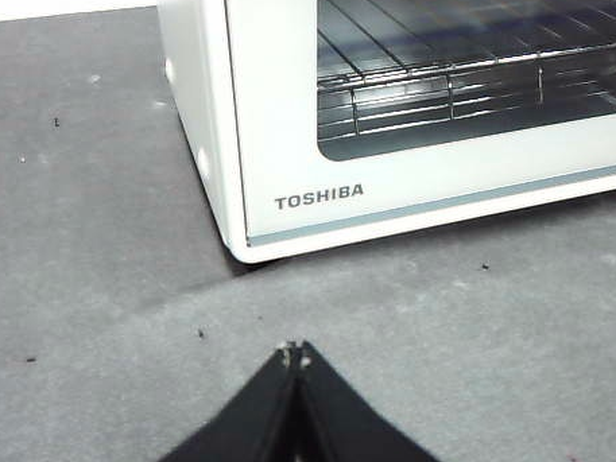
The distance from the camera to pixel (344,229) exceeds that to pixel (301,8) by 6.1 centimeters.
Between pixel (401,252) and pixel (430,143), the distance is 6.6 centimeters.
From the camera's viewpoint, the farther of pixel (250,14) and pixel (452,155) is pixel (452,155).
